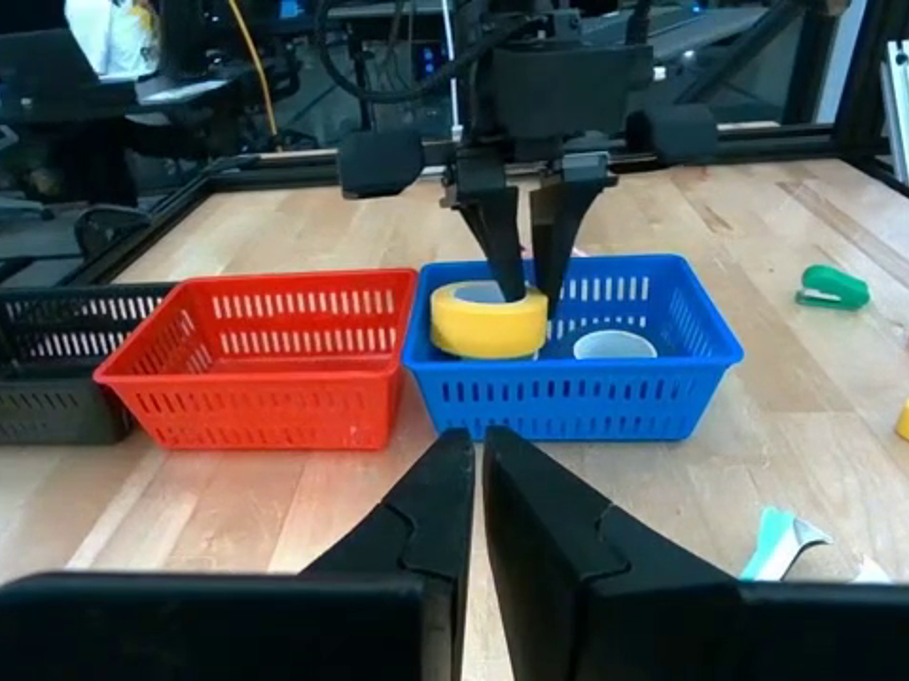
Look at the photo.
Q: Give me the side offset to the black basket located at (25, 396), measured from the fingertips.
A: 8.5 inches left
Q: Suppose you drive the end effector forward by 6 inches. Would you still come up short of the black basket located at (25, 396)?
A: yes
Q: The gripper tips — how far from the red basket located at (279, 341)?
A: 12.2 inches
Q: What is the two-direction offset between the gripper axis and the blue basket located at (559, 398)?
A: 2.3 inches right and 2.7 inches down
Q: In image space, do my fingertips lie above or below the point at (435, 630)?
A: above
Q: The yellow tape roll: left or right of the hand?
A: right
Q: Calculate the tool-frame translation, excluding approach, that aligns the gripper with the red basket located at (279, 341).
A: 4.0 inches left and 3.1 inches down
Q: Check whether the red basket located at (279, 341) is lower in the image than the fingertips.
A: no
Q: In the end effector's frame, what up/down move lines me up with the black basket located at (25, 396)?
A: 3.0 inches down
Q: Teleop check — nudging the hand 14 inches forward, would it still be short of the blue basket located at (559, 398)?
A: no
